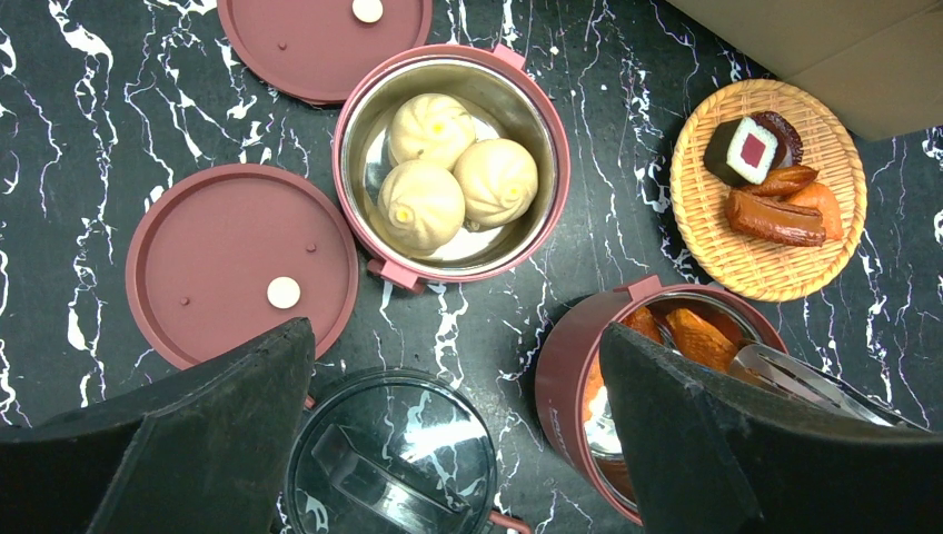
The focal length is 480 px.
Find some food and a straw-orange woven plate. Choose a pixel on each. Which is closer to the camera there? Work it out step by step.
Food: pixel (496, 167), depth ≈ 30.4 cm
Straw-orange woven plate: pixel (771, 272), depth ≈ 38.2 cm
Compare the depths: 30.4 < 38.2
Closer to the camera: food
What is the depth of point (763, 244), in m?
0.388
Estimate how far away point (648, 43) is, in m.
0.389
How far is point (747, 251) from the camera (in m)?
0.383
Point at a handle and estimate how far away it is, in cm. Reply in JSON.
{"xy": [394, 273], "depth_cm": 27.8}
